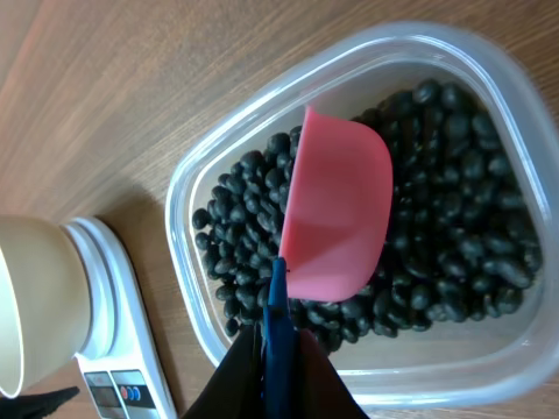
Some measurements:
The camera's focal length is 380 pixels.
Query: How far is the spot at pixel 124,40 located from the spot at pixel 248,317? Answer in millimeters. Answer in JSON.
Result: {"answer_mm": 276}
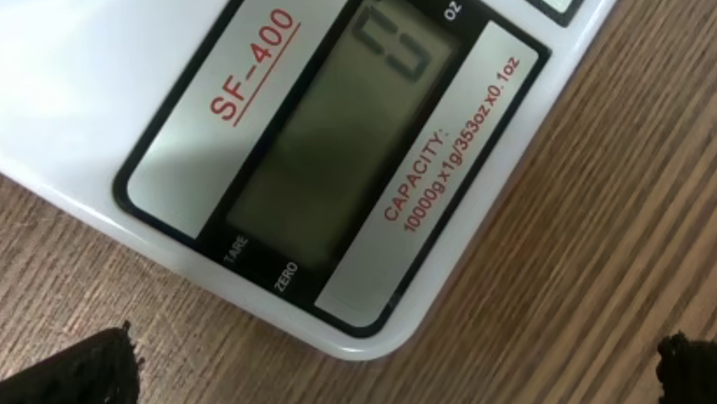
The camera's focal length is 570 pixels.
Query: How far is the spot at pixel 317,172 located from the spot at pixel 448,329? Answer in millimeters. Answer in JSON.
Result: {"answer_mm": 50}
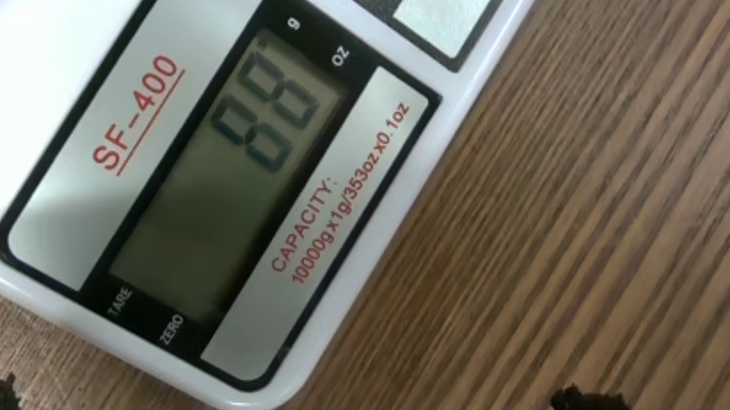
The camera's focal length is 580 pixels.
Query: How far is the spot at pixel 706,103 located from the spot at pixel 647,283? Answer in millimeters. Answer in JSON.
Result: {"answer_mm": 45}
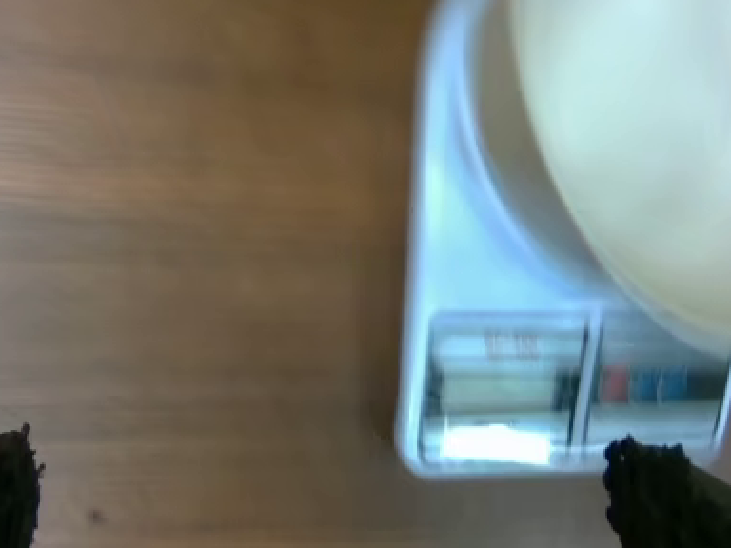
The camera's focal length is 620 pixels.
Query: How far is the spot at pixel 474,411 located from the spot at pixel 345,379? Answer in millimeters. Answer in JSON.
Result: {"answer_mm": 52}
